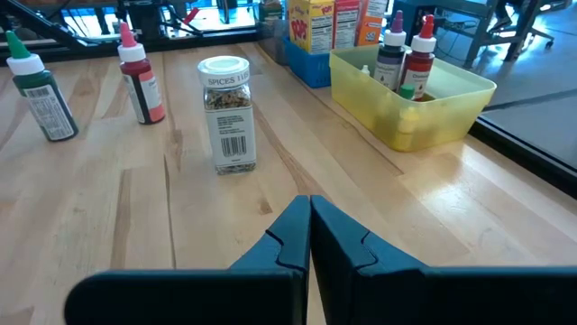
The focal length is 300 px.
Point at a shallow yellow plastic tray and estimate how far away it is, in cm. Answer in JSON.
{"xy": [413, 125], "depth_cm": 30.9}
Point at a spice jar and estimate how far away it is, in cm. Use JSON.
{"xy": [223, 70], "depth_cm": 24.2}
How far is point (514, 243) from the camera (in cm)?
23.6
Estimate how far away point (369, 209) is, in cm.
26.5
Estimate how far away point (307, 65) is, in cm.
45.4
